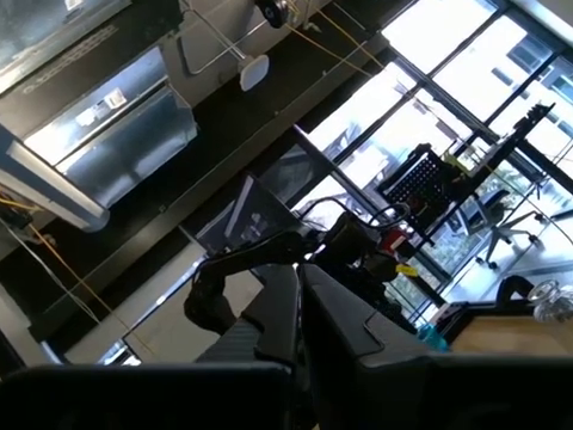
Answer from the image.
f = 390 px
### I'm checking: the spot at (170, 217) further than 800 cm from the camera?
no

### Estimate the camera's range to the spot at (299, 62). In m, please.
Roughly 3.785 m.

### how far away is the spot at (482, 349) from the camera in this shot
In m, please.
Estimated at 0.661 m.

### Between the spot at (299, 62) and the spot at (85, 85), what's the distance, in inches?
Around 87.6 in.

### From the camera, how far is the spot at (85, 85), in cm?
It's about 210.0 cm away.

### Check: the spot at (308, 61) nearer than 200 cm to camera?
no

